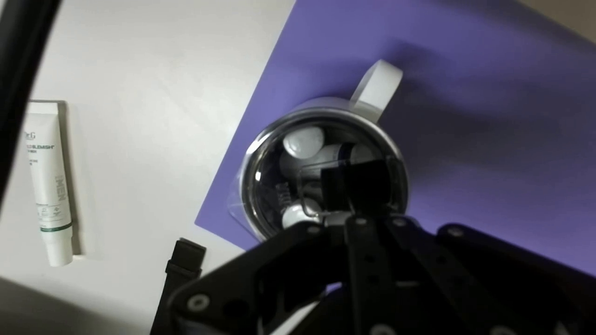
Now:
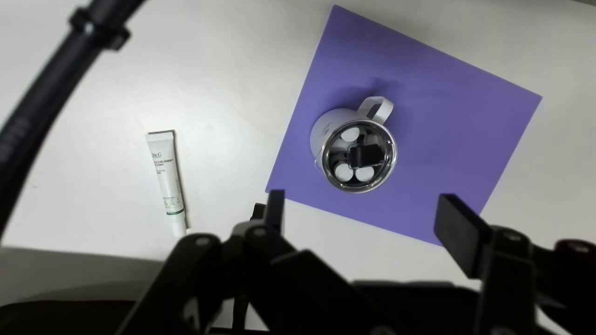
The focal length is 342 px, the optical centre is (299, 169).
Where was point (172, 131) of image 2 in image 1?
[59, 102]
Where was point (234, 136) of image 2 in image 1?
[154, 124]
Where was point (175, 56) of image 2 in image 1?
out of view
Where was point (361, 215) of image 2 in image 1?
hidden
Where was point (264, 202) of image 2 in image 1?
[195, 237]
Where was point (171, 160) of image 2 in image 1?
[51, 146]
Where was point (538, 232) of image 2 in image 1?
out of view
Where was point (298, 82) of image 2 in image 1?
[264, 44]
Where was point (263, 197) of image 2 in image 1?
[192, 233]
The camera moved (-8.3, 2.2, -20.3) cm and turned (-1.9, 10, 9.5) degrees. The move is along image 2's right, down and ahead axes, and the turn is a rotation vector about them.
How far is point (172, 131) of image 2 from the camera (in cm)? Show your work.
Match in image 1: (59, 102)
Lens distortion: small
With the camera's turn undone = (59, 102) rotated by (1.9, -10, -9.5) degrees = (-56, 131)
Parallax in x = -56 - 172 = -228 px
Pixels from centre = -56 - 299 = -355 px
Depth = (focal length * move right - pixels from centre * move ahead) / parallax = (342 * (-8.3) - (-355) * (-20.3)) / (-228) = (-2838.6 - 7206.5) / (-228) = -10045.1 / (-228) = 44.1 cm
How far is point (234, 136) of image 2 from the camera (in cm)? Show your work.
Match in image 1: (154, 124)
Lens distortion: small
With the camera's turn undone = (154, 124) rotated by (1.9, -10, -9.5) degrees = (69, 140)
Parallax in x = 69 - 234 = -165 px
Pixels from centre = 69 - 299 = -230 px
Depth = (focal length * move right - pixels from centre * move ahead) / parallax = (342 * (-8.3) - (-230) * (-20.3)) / (-165) = (-2838.6 - 4669) / (-165) = -7507.6 / (-165) = 45.5 cm
